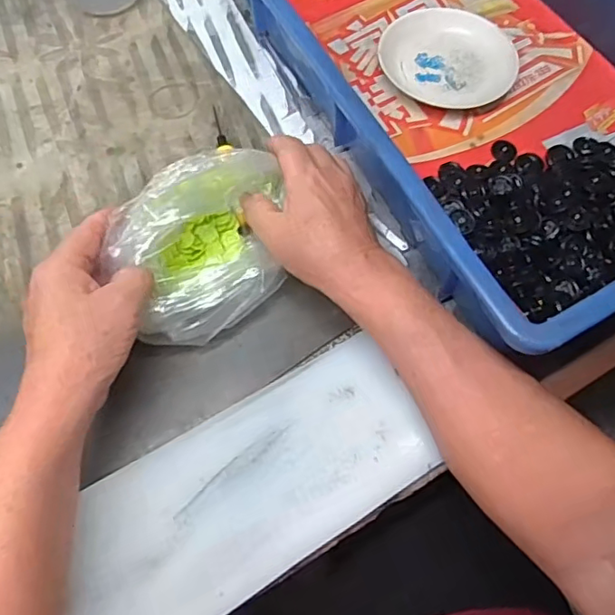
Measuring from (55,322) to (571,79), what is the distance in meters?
0.445

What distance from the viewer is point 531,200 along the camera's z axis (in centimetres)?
40.8

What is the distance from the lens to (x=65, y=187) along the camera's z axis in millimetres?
437

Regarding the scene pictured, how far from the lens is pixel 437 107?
1.507 feet

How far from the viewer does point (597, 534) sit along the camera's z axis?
0.298 m

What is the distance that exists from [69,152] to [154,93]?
0.281ft

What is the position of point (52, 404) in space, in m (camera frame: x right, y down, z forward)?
(-0.122, 0.044, 0.293)

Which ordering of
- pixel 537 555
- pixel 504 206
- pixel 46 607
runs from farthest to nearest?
pixel 504 206 → pixel 537 555 → pixel 46 607

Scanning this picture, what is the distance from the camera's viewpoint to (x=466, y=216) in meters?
0.405

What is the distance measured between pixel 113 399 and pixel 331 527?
0.155 metres

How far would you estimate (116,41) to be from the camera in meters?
0.489

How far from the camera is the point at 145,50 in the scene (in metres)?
0.487

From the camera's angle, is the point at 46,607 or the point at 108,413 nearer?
the point at 46,607

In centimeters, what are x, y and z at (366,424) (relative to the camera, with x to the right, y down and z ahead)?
(3.7, 6.8, 36.5)

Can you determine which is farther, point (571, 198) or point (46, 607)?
point (571, 198)

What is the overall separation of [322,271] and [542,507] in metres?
0.172

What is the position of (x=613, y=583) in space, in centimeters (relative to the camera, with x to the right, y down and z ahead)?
(14.9, 13.1, 29.6)

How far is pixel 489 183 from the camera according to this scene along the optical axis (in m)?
0.421

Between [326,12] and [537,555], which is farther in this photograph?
[326,12]

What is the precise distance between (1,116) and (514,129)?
418 mm

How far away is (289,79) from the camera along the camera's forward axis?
1.559 ft

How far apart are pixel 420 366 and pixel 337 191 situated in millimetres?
116

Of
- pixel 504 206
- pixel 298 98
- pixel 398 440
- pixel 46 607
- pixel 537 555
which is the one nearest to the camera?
pixel 46 607
